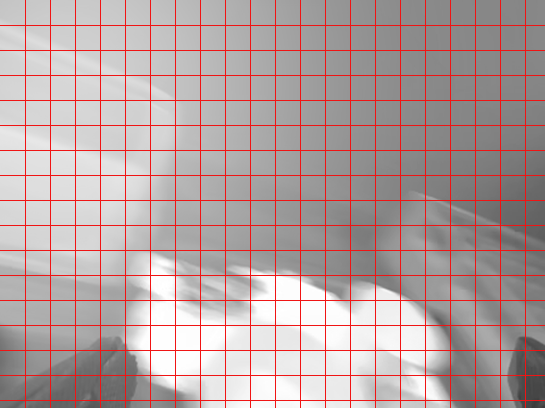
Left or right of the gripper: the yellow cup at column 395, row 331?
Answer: right
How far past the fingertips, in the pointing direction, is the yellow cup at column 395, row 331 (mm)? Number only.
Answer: 193
